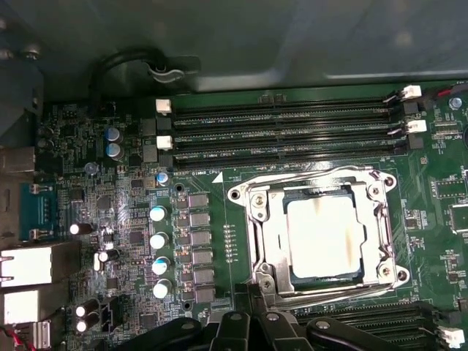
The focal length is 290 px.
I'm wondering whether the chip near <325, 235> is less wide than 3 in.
Yes
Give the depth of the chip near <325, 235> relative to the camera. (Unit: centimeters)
Looks like 16.2 cm.
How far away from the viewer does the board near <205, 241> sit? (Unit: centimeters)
It's roughly 15.9 cm from the lens.
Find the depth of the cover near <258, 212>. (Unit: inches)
Somewhere near 6.5 in.
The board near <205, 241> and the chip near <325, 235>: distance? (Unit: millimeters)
That's roughly 67 mm.
